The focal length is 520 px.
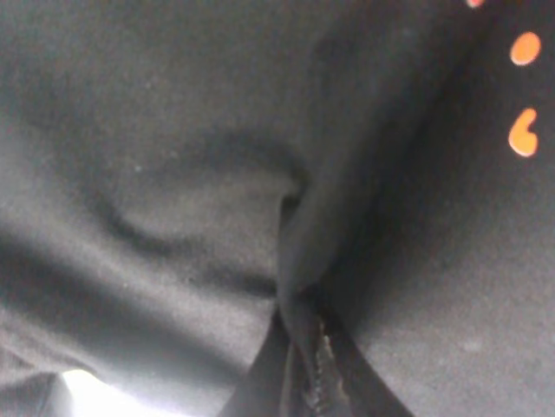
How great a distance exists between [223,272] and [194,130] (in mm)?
36

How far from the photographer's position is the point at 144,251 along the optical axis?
12.9 cm

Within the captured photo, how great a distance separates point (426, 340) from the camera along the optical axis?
0.14m

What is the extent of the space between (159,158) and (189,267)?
28 millimetres

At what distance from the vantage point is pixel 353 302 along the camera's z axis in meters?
0.13

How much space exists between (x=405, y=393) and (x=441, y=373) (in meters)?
0.01

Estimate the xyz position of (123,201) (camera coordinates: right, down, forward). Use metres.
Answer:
(-0.037, -0.002, 0.124)

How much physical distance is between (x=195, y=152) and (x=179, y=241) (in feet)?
0.08

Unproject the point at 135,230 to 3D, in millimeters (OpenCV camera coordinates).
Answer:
(-35, 4, 126)

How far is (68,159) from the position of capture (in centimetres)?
12.1

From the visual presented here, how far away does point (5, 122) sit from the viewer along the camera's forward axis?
0.12m

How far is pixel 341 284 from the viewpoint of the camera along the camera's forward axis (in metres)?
0.13

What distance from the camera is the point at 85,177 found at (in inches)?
4.82

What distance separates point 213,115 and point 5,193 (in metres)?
0.05

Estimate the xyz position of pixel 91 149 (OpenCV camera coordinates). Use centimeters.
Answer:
(-4.3, -1.4, 12.0)

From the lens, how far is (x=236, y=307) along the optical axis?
135 mm

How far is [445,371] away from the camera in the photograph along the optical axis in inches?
5.49
